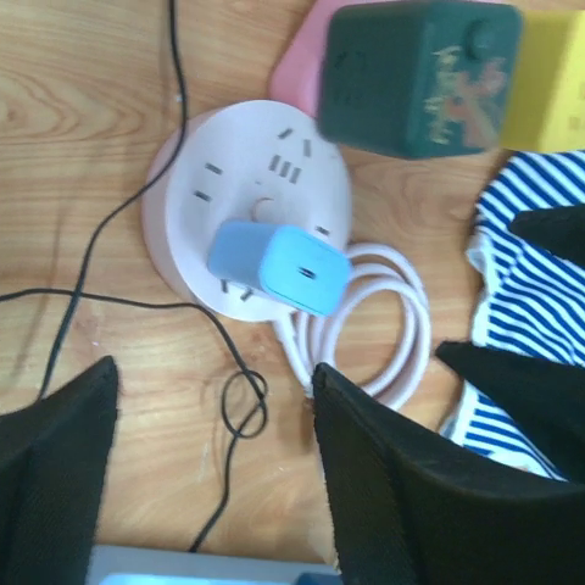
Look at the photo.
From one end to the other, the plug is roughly 5.8 cm.
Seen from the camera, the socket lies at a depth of 23.1 cm.
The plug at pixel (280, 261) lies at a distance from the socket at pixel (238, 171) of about 5.6 cm.
